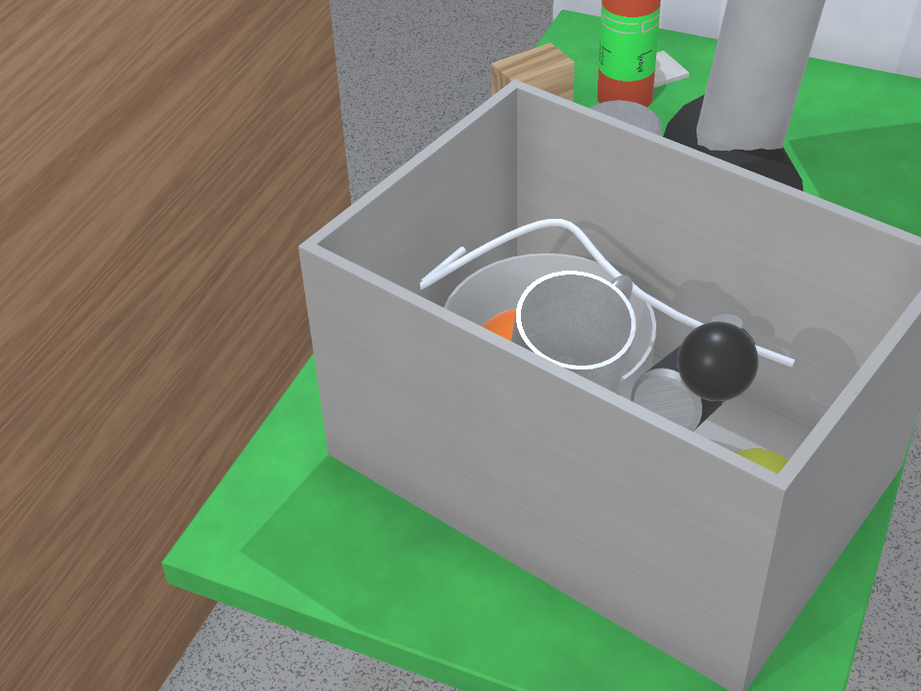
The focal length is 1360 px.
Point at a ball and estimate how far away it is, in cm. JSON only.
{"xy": [718, 361], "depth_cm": 89.3}
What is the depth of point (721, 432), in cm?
110.8
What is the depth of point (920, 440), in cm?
210.3
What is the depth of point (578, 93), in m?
1.475
